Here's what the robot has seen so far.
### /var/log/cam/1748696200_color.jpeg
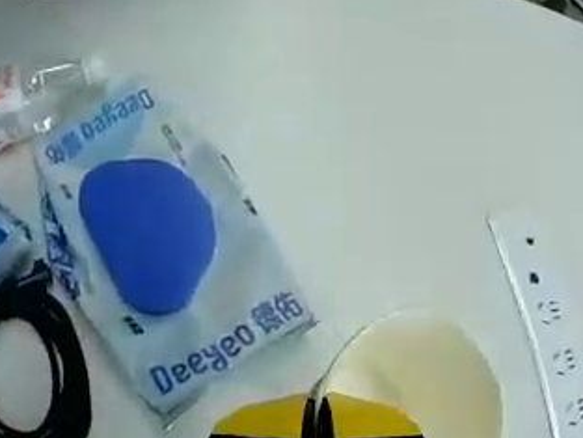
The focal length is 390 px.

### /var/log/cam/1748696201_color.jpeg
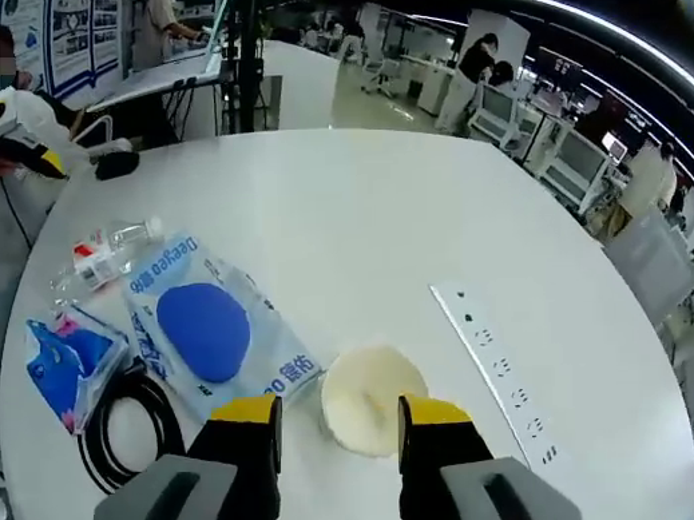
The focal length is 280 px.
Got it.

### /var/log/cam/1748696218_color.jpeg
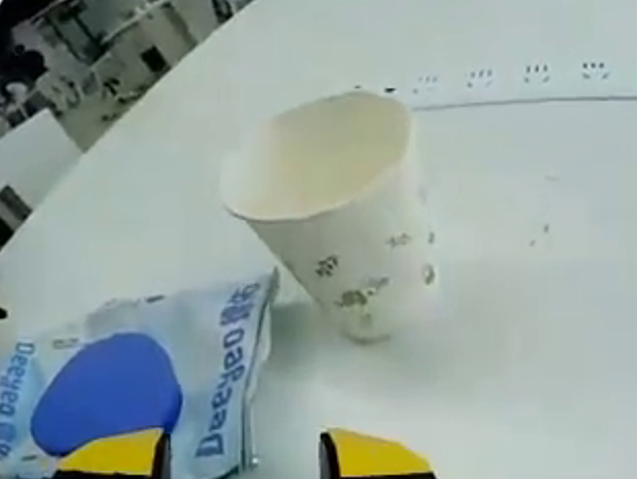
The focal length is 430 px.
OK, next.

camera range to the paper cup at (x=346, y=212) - 119 millimetres
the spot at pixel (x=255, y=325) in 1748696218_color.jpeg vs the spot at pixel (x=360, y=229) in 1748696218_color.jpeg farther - The spot at pixel (x=255, y=325) in 1748696218_color.jpeg
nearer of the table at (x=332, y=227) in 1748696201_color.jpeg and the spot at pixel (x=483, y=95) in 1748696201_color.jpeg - The table at (x=332, y=227) in 1748696201_color.jpeg
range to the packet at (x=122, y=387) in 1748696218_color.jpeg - 193 millimetres
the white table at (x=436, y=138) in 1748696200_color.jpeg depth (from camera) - 321 millimetres
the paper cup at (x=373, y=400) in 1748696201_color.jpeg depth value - 149 millimetres
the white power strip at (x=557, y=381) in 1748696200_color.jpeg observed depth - 223 millimetres
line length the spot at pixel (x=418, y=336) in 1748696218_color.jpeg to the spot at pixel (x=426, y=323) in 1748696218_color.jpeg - 6 millimetres
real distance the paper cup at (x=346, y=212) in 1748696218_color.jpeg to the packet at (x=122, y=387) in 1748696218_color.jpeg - 151 millimetres
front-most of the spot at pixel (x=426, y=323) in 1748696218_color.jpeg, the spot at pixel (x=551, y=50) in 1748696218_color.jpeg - The spot at pixel (x=426, y=323) in 1748696218_color.jpeg
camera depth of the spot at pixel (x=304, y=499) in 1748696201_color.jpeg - 156 millimetres
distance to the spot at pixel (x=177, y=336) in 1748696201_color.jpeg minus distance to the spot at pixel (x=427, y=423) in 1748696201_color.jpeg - 129 millimetres
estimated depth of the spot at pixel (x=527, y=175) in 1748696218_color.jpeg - 202 millimetres
